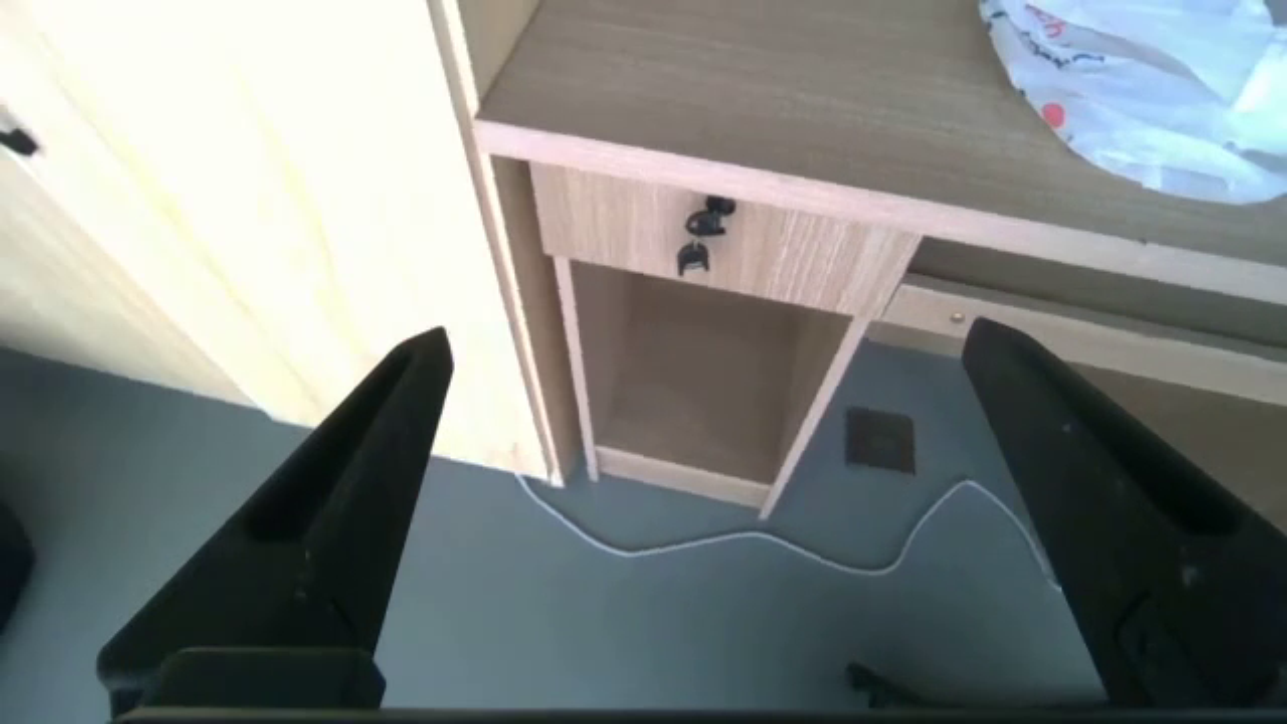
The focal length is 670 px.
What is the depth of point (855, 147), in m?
0.447
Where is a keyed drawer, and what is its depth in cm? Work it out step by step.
Pixel: (797, 258)
Opposite edges: (540, 209), (898, 277)
Size in pixels = √((898 − 540)² + (277 − 209)²) = 364 px
Physical size ≈ 28.3 cm
Distance = focal length × physical size ÷ size in pixels = 670 × 28.3 ÷ 364 = 52.1 cm
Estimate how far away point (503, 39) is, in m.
0.471
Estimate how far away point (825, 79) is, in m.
0.483
